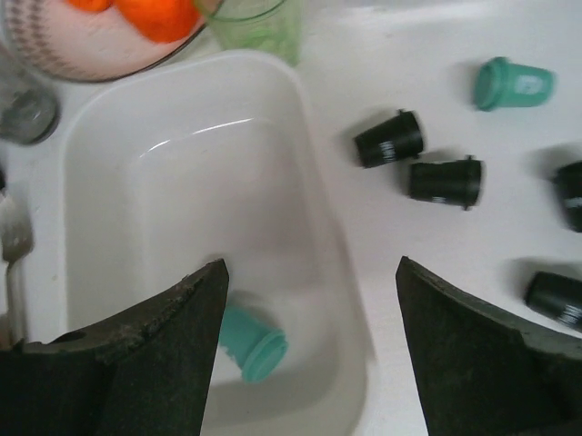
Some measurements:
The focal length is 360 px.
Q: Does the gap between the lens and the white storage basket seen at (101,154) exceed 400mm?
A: No
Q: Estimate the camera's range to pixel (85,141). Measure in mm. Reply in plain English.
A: Roughly 241mm.
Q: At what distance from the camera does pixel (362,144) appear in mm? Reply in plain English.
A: Approximately 243mm.
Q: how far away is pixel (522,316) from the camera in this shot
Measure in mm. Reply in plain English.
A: 223mm or so.
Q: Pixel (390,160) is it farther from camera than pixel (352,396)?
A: Yes
